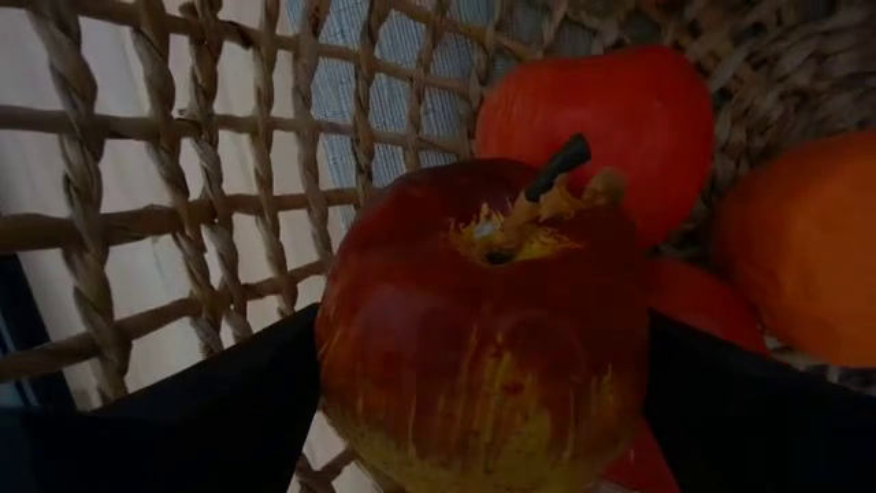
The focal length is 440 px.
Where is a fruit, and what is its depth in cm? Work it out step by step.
Pixel: (624, 96)
Opposite edges: (515, 69), (707, 174)
Apparent size = √((707 − 515)² + (174 − 69)²) = 219 px
True size ≈ 6.9 cm
Distance from the camera = focal length × true size / apparent size = 440 × 6.9 / 219 = 13.9 cm
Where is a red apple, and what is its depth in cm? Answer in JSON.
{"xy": [485, 348], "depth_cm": 8.1}
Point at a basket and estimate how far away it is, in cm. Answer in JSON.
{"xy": [783, 52], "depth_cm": 16.2}
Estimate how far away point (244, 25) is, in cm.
13.7
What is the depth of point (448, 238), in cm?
9.5
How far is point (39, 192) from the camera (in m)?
0.27
